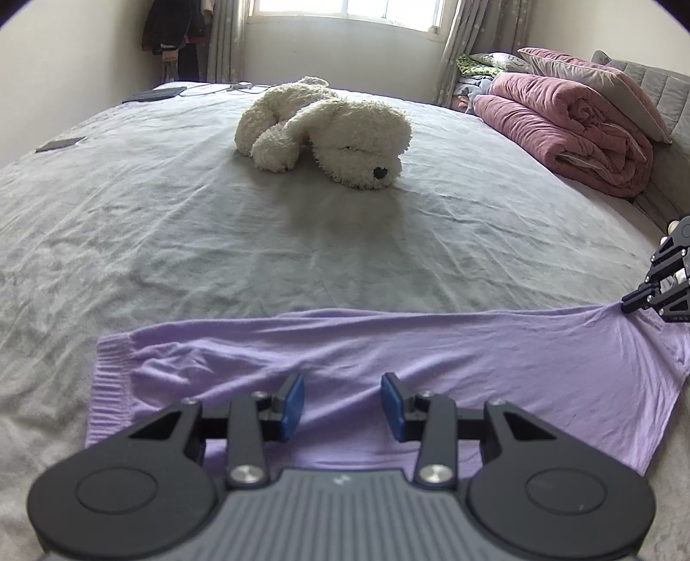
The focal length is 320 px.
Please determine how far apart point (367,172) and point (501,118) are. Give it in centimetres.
91.9 cm.
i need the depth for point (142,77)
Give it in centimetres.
149.3 cm.
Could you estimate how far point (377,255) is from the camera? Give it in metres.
0.274 m.
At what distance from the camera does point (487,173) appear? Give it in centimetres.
53.1 cm.
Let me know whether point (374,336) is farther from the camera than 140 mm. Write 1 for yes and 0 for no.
1
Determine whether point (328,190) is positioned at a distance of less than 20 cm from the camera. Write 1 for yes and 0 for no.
0
